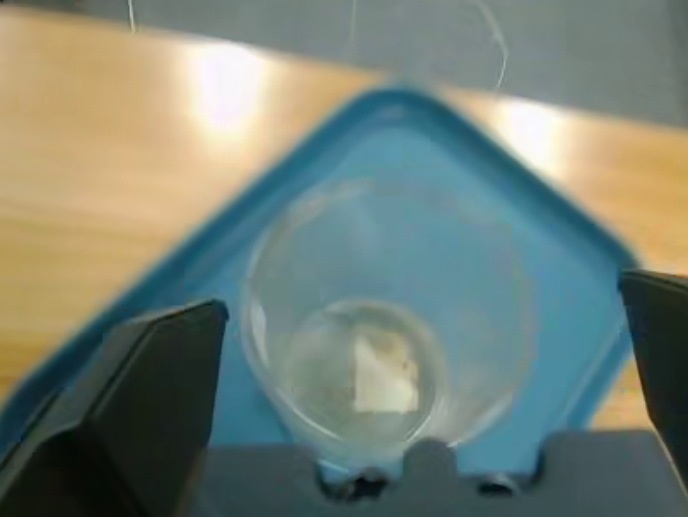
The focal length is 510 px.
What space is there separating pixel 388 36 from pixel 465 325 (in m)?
1.282

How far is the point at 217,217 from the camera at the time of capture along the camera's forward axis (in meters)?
0.215

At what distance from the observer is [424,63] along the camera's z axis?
52.21 inches

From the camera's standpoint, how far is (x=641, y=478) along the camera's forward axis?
0.152 ft

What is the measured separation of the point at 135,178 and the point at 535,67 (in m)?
1.360

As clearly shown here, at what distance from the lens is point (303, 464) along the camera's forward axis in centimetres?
5.4

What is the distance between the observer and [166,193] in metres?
0.229

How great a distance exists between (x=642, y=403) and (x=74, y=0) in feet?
4.736

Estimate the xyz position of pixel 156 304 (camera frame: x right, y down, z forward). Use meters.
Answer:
(-0.071, 0.018, 0.205)

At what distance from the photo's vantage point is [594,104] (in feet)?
4.373

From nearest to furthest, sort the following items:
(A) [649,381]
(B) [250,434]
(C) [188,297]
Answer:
(A) [649,381] < (B) [250,434] < (C) [188,297]

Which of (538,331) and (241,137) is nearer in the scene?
(538,331)

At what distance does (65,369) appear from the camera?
0.611 ft

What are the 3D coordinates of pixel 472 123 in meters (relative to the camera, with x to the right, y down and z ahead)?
(0.062, -0.064, 0.249)

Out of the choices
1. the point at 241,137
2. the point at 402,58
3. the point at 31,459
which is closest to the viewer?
the point at 31,459

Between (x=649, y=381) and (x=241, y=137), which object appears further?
(x=241, y=137)

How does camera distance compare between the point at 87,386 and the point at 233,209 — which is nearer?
the point at 87,386

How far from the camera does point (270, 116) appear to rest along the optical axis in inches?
9.87

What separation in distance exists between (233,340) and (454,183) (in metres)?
0.125

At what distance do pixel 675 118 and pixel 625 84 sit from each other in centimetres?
16.4

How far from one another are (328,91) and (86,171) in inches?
4.35

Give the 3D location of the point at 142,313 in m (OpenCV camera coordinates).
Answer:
(-0.075, 0.021, 0.202)

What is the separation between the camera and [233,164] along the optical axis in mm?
238
